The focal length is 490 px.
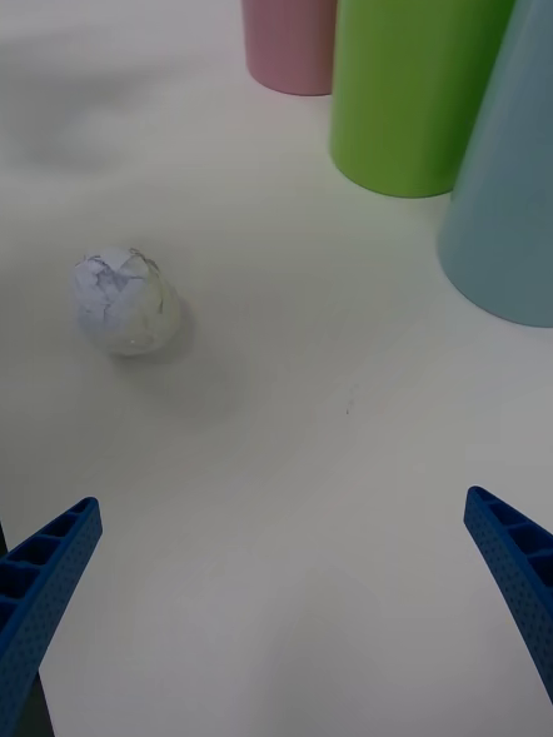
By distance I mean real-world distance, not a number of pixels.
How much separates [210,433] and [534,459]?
22.5 centimetres

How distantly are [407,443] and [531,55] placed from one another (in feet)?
0.796

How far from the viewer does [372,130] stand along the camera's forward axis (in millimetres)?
430

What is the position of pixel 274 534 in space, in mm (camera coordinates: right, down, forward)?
(-1, 105, 311)

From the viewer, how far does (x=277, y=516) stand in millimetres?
317

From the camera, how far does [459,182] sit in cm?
38.1

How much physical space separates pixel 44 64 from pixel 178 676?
2.217 feet

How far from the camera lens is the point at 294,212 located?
461 mm

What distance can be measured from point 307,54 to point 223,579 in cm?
52.0

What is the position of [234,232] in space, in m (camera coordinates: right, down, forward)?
(-0.038, -0.124, 0.448)

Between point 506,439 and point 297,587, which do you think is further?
point 506,439

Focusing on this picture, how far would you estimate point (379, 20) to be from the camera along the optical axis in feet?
1.173

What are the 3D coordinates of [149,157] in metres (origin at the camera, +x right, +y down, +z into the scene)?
(-0.131, -0.218, 0.505)

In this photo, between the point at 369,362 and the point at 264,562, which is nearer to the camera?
the point at 264,562

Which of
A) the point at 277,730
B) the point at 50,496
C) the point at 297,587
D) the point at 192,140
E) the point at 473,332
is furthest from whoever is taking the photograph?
the point at 192,140

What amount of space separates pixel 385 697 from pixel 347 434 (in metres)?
0.156

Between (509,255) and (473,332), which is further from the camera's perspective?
(473,332)

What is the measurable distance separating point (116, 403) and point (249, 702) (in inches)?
8.23

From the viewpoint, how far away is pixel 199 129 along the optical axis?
20.79 inches

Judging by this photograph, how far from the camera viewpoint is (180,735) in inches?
10.18

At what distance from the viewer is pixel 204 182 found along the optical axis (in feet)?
1.586

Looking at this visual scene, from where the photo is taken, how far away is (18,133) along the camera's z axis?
20.77 inches

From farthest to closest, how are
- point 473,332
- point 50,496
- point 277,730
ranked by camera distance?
point 473,332 > point 50,496 > point 277,730
